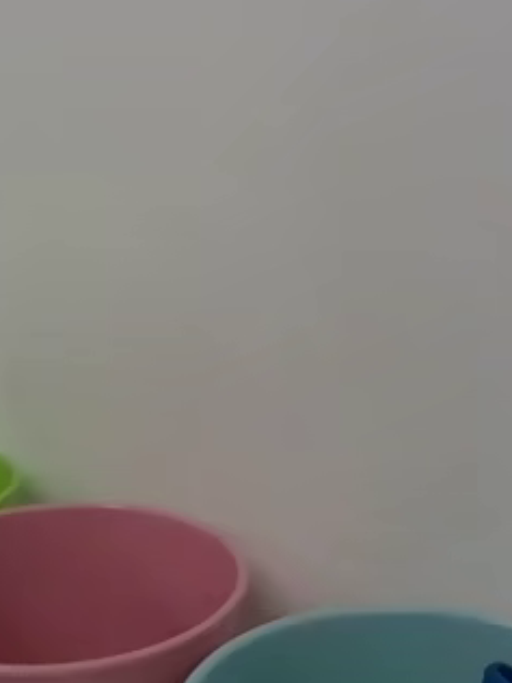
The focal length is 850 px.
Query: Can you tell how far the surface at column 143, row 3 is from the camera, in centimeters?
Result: 42.2cm
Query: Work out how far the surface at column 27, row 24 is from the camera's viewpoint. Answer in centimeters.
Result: 47.2cm
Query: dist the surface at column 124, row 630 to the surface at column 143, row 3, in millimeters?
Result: 313mm
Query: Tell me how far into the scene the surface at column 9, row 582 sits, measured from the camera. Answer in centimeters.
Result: 42.0cm
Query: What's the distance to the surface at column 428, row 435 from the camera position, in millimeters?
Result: 360mm
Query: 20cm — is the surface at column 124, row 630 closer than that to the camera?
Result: no
